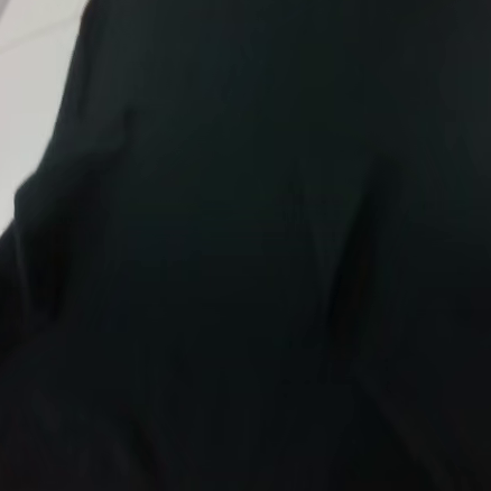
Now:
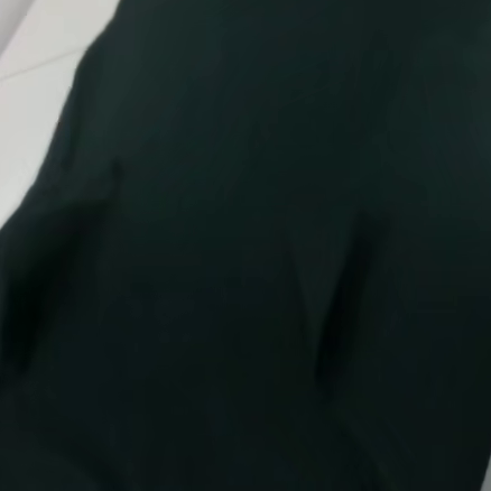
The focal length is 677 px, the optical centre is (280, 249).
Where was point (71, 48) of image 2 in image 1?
[66, 15]
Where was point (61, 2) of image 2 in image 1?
out of view
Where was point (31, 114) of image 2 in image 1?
[31, 90]
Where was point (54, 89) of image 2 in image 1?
[52, 61]
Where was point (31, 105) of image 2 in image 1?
[30, 80]
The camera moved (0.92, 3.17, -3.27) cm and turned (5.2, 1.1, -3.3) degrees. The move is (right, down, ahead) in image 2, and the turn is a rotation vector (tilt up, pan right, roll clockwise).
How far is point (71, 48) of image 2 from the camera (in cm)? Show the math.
Match in image 1: (66, 15)
Lens distortion: small
Corrected for the turn = (66, 15) rotated by (-5.2, -1.1, 3.3) degrees = (70, 69)
Disparity in y = 69 - 48 = 21 px
Pixels from centre = 69 - 249 = -180 px
Depth = (focal length * move down - pixels from centre * move ahead) / disparity = (677 * 3.17 - (-180) * (-3.27)) / 21 = (2146.09 - 588.6) / 21 = 1557.49 / 21 = 74.2 cm
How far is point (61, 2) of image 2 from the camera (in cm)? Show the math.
Match in image 1: out of view, so can't triangulate
Depth by eye ~ 86.2 cm
